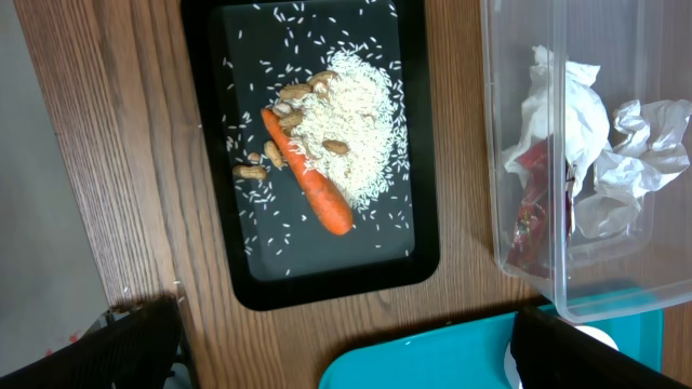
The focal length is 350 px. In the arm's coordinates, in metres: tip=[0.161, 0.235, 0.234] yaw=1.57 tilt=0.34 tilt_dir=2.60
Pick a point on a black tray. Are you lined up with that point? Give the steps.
Black tray: at (383, 257)
Going straight down, the gripper lands at: (299, 190)
Error right in the picture ≈ 0.083 m
Error up in the picture ≈ -0.071 m
Picture right, in the arm's axes = (cos(yaw), sin(yaw)) = (cos(1.57), sin(1.57)) = (0.001, 1.000)
Picture up, in the arm's axes = (-sin(yaw), cos(yaw)) = (-1.000, 0.001)
Move = error right × picture right + error up × picture up = 0.083 × (0.001, 1.000) + (-0.071) × (-1.000, 0.001) = (0.071, 0.083) m
Goal = tip + move = (0.161, 0.235) + (0.071, 0.083) = (0.232, 0.318) m
Length of the move = √(0.071² + 0.083²) = 0.109 m
Lined up (within 0.02 m)? 0.109 ≥ 0.02, so no
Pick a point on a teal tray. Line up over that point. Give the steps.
Teal tray: at (450, 357)
Going straight down, the gripper lands at: (299, 190)
Error right in the picture ≈ 0.165 m
Error up in the picture ≈ -0.192 m
Picture right, in the arm's axes = (cos(yaw), sin(yaw)) = (cos(1.57), sin(1.57)) = (0.001, 1.000)
Picture up, in the arm's axes = (-sin(yaw), cos(yaw)) = (-1.000, 0.001)
Move = error right × picture right + error up × picture up = 0.165 × (0.001, 1.000) + (-0.192) × (-1.000, 0.001) = (0.192, 0.165) m
Goal = tip + move = (0.161, 0.235) + (0.192, 0.165) = (0.353, 0.400) m
Length of the move = √(0.192² + 0.165²) = 0.253 m
Lined up to begin with (within 0.02 m)? 0.253 ≥ 0.02, so no
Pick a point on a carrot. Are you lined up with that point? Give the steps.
Carrot: at (330, 206)
Going straight down, the gripper lands at: (299, 190)
Error right in the picture ≈ 0.026 m
Error up in the picture ≈ -0.013 m
Picture right, in the arm's axes = (cos(yaw), sin(yaw)) = (cos(1.57), sin(1.57)) = (0.001, 1.000)
Picture up, in the arm's axes = (-sin(yaw), cos(yaw)) = (-1.000, 0.001)
Move = error right × picture right + error up × picture up = 0.026 × (0.001, 1.000) + (-0.013) × (-1.000, 0.001) = (0.013, 0.026) m
Goal = tip + move = (0.161, 0.235) + (0.013, 0.026) = (0.174, 0.261) m
Length of the move = √(0.013² + 0.026²) = 0.029 m
Lined up (within 0.02 m)? 0.029 ≥ 0.02, so no
